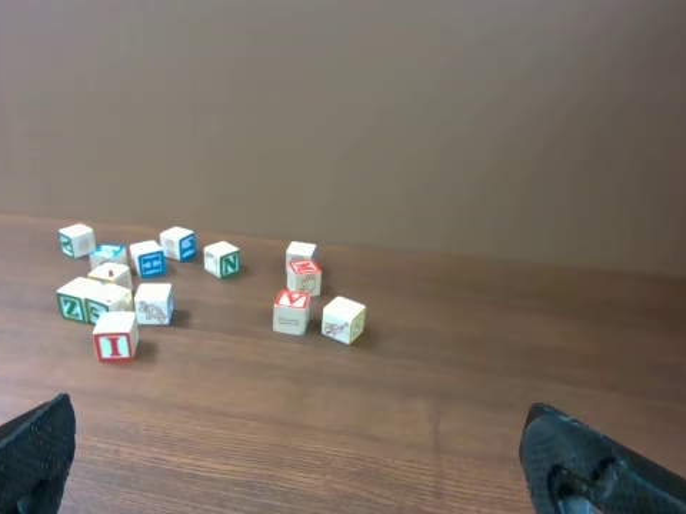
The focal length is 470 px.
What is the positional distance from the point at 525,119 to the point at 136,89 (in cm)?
46.6

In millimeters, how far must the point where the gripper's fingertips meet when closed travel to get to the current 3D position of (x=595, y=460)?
52

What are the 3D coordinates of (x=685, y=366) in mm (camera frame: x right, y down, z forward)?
(310, 99, 451)

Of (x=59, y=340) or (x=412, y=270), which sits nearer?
(x=59, y=340)

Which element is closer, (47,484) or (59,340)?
(47,484)

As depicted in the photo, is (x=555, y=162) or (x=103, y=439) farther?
(x=555, y=162)

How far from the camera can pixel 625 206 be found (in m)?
0.590

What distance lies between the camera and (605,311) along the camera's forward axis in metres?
0.527

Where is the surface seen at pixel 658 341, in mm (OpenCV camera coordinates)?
(306, 83, 481)

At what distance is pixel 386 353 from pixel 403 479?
13.1 centimetres

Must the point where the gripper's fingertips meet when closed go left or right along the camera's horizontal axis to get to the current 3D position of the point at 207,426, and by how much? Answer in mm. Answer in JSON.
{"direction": "left", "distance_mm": 87}

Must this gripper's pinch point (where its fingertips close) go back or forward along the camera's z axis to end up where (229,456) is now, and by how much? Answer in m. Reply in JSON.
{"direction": "forward", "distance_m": 0.209}

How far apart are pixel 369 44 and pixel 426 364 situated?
0.353 meters

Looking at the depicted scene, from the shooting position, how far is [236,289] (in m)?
0.499

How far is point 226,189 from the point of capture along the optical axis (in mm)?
604

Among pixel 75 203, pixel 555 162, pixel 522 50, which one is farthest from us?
pixel 75 203

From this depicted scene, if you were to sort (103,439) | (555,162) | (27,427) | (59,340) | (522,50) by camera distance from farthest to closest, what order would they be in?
(555,162), (522,50), (59,340), (103,439), (27,427)

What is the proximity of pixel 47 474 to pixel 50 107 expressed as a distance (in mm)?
630

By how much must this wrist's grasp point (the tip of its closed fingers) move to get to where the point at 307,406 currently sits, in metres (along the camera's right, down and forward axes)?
(-0.018, 0.079, 0.258)

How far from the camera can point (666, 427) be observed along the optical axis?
374 mm

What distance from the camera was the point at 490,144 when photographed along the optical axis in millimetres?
565

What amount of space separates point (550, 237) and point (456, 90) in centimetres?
22.3

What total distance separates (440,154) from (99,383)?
1.450 ft

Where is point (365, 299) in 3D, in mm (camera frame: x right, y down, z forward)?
(22, 45, 505)

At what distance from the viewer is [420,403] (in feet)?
1.211

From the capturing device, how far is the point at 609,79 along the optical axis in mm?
530

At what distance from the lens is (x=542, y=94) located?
53.9 cm
